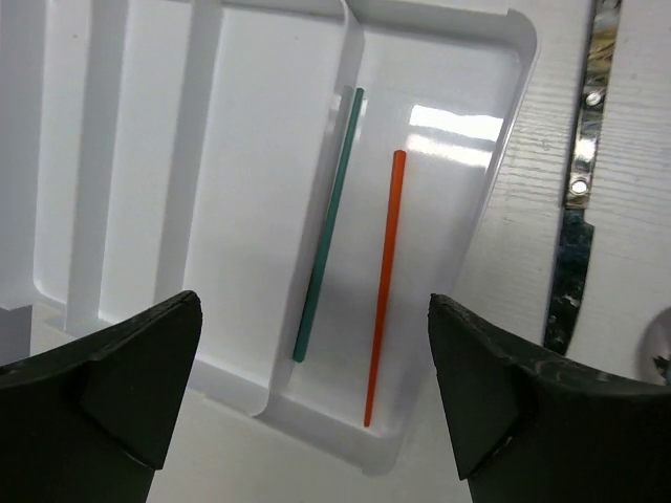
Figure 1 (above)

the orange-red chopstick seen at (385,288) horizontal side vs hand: Right
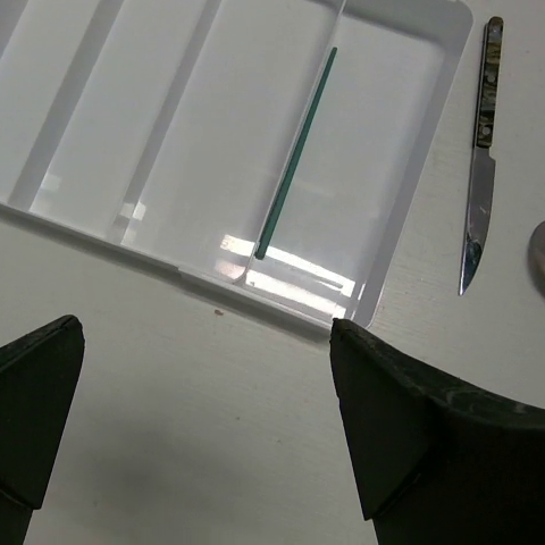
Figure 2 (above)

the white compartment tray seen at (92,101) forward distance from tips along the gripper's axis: 0.260 m
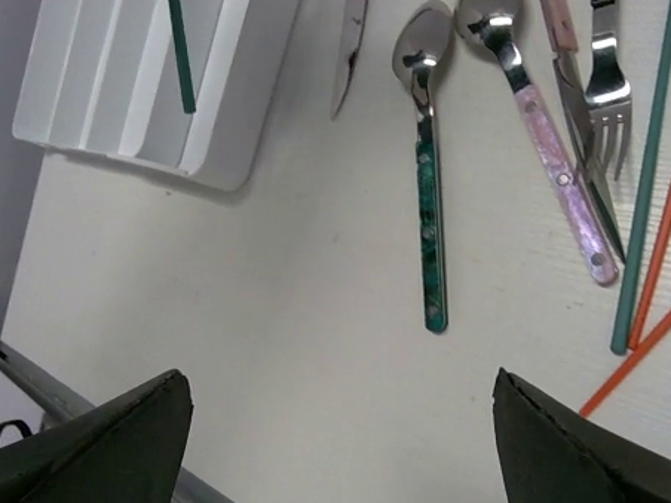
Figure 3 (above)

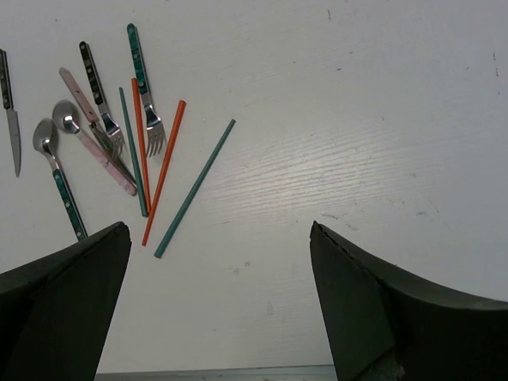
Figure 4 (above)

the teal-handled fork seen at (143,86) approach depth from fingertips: 0.306 m
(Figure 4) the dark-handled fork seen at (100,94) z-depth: 0.466 m
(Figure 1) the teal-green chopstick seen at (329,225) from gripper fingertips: 0.131 m
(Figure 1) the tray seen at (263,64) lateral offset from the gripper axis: 0.038 m to the left
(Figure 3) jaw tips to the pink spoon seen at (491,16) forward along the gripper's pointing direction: 0.263 m
